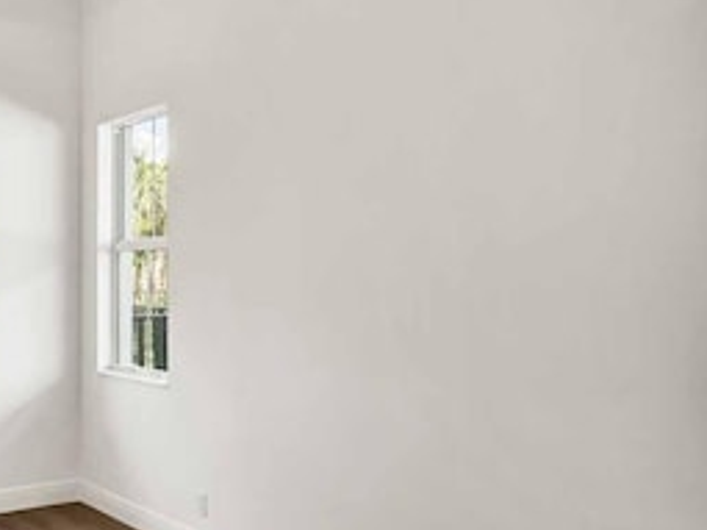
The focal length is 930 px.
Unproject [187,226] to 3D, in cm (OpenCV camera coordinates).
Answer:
(-80, -18, 434)

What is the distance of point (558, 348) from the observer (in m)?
2.75

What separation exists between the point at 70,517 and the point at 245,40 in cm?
269

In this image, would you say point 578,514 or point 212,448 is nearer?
point 578,514

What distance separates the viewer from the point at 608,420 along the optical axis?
2634 millimetres

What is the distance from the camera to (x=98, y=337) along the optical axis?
5077 mm

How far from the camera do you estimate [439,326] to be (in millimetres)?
3092

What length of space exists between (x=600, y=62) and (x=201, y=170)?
2092 millimetres

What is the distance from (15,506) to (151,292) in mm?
1416

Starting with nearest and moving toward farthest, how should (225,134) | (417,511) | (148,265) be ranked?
(417,511)
(225,134)
(148,265)

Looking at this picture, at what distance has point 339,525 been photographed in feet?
11.4

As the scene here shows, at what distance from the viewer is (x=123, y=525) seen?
4.70m

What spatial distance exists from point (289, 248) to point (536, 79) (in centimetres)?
131

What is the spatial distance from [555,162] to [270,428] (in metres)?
1.71

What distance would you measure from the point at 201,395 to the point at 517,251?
1.93m

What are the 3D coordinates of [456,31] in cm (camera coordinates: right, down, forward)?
(33, -76, 304)

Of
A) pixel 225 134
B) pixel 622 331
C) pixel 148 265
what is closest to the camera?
pixel 622 331

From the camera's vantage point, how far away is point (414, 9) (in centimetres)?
318

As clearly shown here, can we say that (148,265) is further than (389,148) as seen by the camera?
Yes

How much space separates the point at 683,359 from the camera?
2477 mm

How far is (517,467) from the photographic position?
2.86 m

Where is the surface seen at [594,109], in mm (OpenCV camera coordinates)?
(669, -436, 2665)

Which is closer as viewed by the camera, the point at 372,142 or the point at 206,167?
the point at 372,142
